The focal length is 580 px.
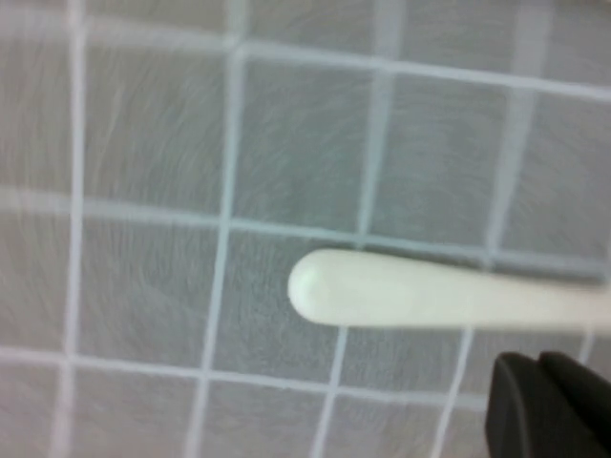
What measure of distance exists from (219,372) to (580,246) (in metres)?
0.120

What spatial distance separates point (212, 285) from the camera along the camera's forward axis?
6.81 inches

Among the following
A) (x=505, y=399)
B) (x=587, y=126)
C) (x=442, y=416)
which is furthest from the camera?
(x=442, y=416)

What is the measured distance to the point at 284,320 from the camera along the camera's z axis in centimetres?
17.9

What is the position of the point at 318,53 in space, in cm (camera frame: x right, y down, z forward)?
(0.4, -5.1, 15.9)

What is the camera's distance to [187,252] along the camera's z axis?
0.555ft

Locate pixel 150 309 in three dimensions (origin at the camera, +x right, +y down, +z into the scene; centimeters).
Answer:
(-4.6, 2.0, 17.3)

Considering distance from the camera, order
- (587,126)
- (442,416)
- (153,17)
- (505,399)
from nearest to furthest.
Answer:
(505,399), (153,17), (587,126), (442,416)

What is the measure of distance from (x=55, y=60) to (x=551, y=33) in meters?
0.135

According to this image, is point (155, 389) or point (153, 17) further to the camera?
point (155, 389)

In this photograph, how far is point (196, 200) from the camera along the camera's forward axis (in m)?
0.165

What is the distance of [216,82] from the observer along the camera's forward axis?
15.8 centimetres

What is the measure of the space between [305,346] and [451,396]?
0.053 meters

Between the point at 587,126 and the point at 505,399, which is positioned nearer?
the point at 505,399

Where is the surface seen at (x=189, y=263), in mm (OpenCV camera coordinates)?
(-33, 6, 170)

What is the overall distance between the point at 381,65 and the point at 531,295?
8.7cm

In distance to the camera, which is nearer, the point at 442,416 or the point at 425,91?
the point at 425,91

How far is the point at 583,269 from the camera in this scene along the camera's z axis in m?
0.186

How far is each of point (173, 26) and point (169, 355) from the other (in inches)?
3.74

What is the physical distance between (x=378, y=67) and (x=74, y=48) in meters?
0.081

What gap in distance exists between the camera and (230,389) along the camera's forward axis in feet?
0.602

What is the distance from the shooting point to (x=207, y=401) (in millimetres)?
184

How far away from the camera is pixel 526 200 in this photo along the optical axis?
17.7 cm
